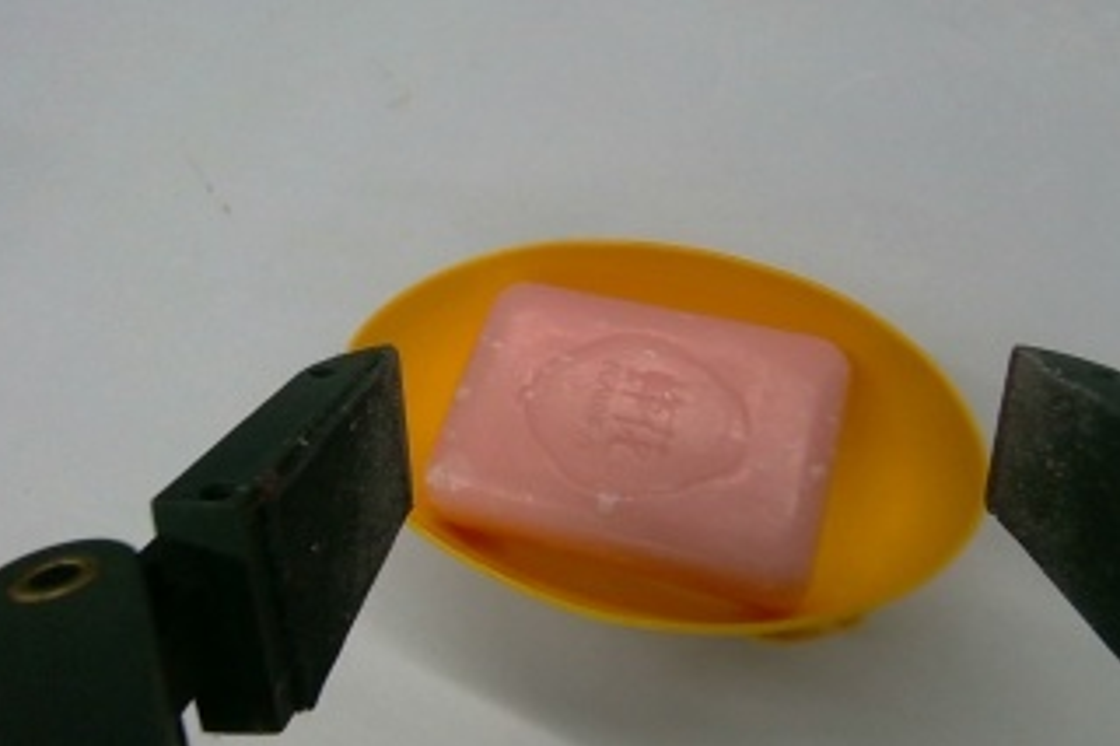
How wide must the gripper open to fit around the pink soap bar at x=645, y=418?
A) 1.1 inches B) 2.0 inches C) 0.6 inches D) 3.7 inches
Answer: B
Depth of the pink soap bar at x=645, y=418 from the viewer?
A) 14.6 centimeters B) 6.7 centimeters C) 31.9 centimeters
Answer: A
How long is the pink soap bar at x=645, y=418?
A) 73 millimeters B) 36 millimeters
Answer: A
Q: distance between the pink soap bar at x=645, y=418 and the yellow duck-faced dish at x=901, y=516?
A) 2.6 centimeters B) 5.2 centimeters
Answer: B
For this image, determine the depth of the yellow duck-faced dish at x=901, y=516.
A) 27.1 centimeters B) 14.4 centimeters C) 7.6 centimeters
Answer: B
